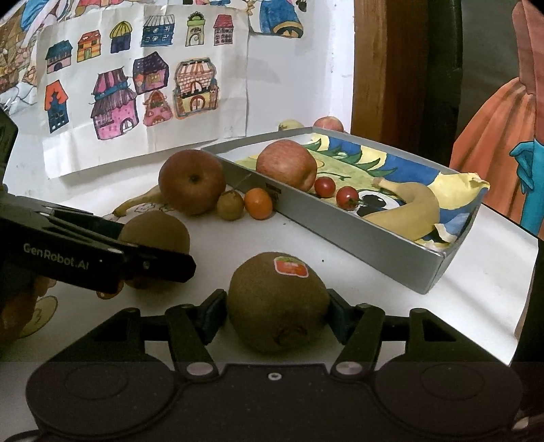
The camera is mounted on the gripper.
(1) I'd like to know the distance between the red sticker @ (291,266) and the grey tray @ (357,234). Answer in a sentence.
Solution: In the real scene, the red sticker @ (291,266) and the grey tray @ (357,234) are separated by 88 mm, point to point.
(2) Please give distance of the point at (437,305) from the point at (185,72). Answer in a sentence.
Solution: The distance from the point at (437,305) to the point at (185,72) is 453 mm.
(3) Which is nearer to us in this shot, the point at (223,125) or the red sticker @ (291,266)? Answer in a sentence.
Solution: Of the point at (223,125) and the red sticker @ (291,266), the camera is closer to the red sticker @ (291,266).
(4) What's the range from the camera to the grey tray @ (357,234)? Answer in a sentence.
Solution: The range from the camera to the grey tray @ (357,234) is 187 mm.
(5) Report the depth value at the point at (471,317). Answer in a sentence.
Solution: The range from the camera to the point at (471,317) is 139 mm.
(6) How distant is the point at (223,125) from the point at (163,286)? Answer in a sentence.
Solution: The distance of the point at (163,286) from the point at (223,125) is about 345 mm.
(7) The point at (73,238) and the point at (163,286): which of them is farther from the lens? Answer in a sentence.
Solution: Between the point at (73,238) and the point at (163,286), the greater distance from the camera belongs to the point at (163,286).
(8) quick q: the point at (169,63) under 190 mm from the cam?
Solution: No.
